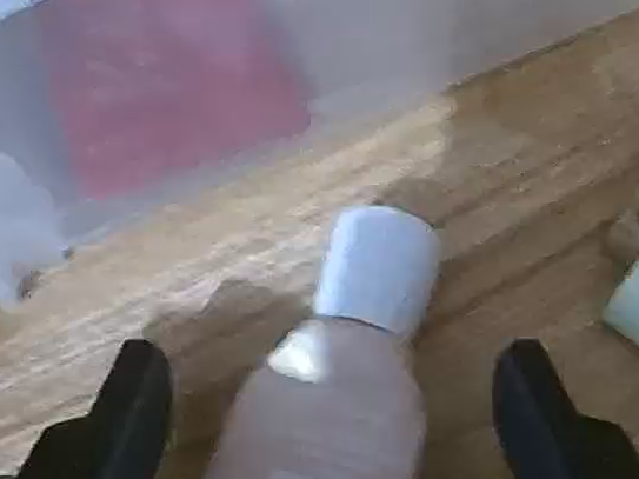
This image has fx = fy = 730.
<question>What would you say the width of the white cap is?
A) 0.02 metres B) 0.04 metres</question>
<answer>A) 0.02 metres</answer>
<question>Looking at this photo, what's the depth of the white cap?
A) 0.08 metres B) 0.13 metres</question>
<answer>B) 0.13 metres</answer>
